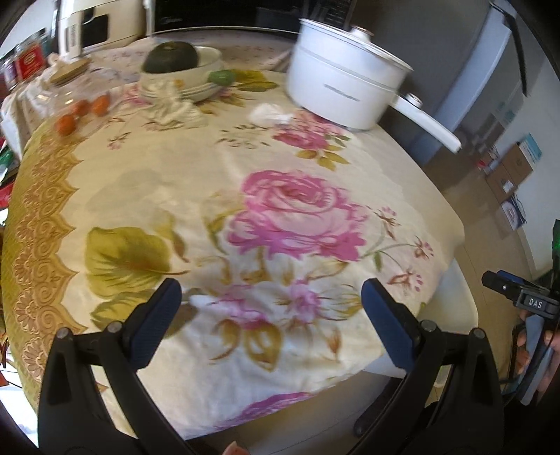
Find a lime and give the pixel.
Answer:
(221,77)

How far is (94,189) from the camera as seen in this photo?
0.663 feet

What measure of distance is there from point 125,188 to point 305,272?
0.746 feet

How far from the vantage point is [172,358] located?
0.464ft

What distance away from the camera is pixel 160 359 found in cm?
13.8

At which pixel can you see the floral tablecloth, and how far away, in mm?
[175, 182], 234 mm

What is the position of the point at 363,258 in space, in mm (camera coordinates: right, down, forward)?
(106, 43, 228)

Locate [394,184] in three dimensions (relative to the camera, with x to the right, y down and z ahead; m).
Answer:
(0.209, -0.060, 0.318)

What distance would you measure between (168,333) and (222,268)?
0.080 meters

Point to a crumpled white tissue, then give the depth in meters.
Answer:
(268, 114), 0.294 meters

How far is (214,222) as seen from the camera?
0.720ft

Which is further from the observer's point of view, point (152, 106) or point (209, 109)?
point (209, 109)

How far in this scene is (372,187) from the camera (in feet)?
0.979

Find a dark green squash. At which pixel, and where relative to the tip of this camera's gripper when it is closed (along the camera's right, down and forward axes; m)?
[172, 58], offset (-0.158, -0.295, 0.115)

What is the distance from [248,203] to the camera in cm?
23.9

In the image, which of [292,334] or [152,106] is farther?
[152,106]

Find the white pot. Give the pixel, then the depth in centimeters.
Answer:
(343, 88), 29.3 centimeters

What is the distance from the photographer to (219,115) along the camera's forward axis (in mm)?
314

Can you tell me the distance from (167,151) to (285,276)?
0.220 metres

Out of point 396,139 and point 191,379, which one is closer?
point 191,379

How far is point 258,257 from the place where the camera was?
0.209 m

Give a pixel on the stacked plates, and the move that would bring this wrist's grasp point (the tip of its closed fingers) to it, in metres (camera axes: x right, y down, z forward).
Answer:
[200, 89], offset (-0.114, -0.246, 0.158)

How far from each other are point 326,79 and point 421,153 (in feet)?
1.174
